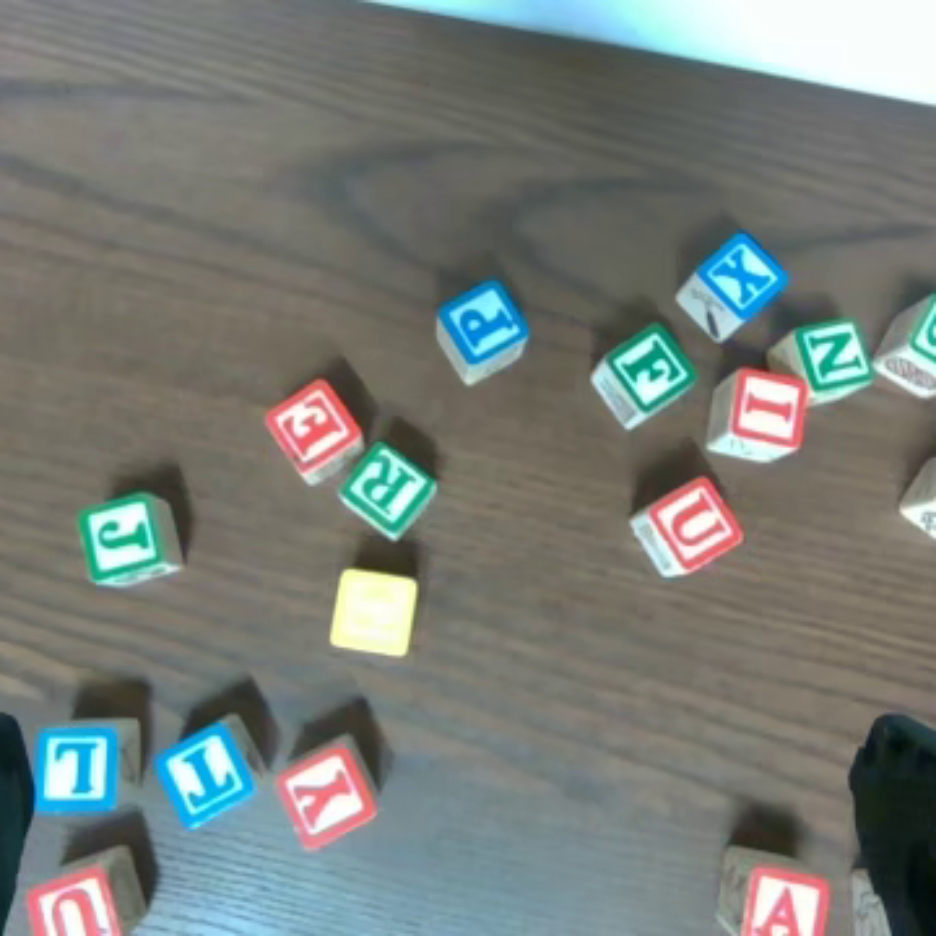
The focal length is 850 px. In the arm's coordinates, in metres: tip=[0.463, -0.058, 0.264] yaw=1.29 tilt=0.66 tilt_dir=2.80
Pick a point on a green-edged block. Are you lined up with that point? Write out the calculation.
Green-edged block: at (386, 492)
Going straight down, the gripper lands at: (400, 677)
Gap right in the image ≈ -0.008 m
Gap up in the image ≈ 0.074 m
Image right, in the arm's axes = (cos(yaw), sin(yaw)) = (cos(1.29), sin(1.29)) = (0.277, 0.961)
Image up, in the arm's axes = (-sin(yaw), cos(yaw)) = (-0.961, 0.277)
Move = gap right × image right + gap up × image up = -0.008 × (0.277, 0.961) + 0.074 × (-0.961, 0.277) = (-0.073, 0.013) m
Target = tip + move = (0.463, -0.058) + (-0.073, 0.013) = (0.390, -0.045) m
Distance to move = √((-0.073)² + 0.013²) = 0.074 m
Lined up (within 0.02 m)? 0.074 ≥ 0.02, so no
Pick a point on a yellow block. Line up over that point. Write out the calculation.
Yellow block: at (373, 614)
Going straight down, the gripper lands at: (400, 677)
Gap right in the image ≈ -0.012 m
Gap up in the image ≈ 0.025 m
Image right, in the arm's axes = (cos(yaw), sin(yaw)) = (cos(1.29), sin(1.29)) = (0.277, 0.961)
Image up, in the arm's axes = (-sin(yaw), cos(yaw)) = (-0.961, 0.277)
Move = gap right × image right + gap up × image up = -0.012 × (0.277, 0.961) + 0.025 × (-0.961, 0.277) = (-0.027, -0.005) m
Target = tip + move = (0.463, -0.058) + (-0.027, -0.005) = (0.436, -0.063) m
Distance to move = √((-0.027)² + (-0.005)²) = 0.027 m
Lined up before moving (within 0.02 m)? 0.027 ≥ 0.02, so no
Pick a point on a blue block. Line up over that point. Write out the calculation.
Blue block: at (79, 752)
Going straight down, the gripper lands at: (400, 677)
Gap right in the image ≈ -0.123 m
Gap up in the image ≈ -0.029 m
Image right, in the arm's axes = (cos(yaw), sin(yaw)) = (cos(1.29), sin(1.29)) = (0.277, 0.961)
Image up, in the arm's axes = (-sin(yaw), cos(yaw)) = (-0.961, 0.277)
Move = gap right × image right + gap up × image up = -0.123 × (0.277, 0.961) + (-0.029) × (-0.961, 0.277) = (-0.006, -0.126) m
Target = tip + move = (0.463, -0.058) + (-0.006, -0.126) = (0.457, -0.184) m
Distance to move = √((-0.006)² + (-0.126)²) = 0.126 m
Lined up before moving (within 0.02 m)? 0.126 ≥ 0.02, so no
